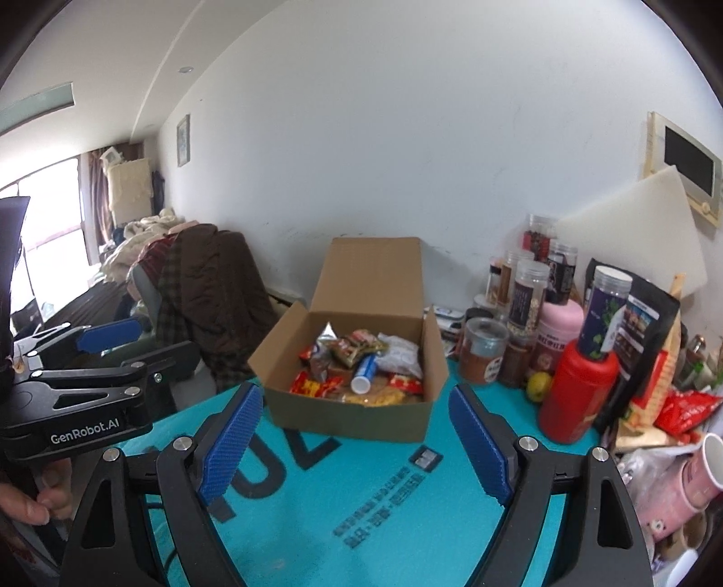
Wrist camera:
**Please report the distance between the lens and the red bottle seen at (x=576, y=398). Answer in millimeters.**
285 millimeters from the camera.

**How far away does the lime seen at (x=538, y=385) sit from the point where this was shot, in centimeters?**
It's 39.7 centimeters away.

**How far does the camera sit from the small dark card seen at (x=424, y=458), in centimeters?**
Maybe 34.0 centimeters.

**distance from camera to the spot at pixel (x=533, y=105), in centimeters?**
Approximately 36.8 centimeters.

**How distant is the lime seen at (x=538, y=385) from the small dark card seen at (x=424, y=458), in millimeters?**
Somewhere around 242 millimeters.

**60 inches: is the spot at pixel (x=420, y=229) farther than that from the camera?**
No

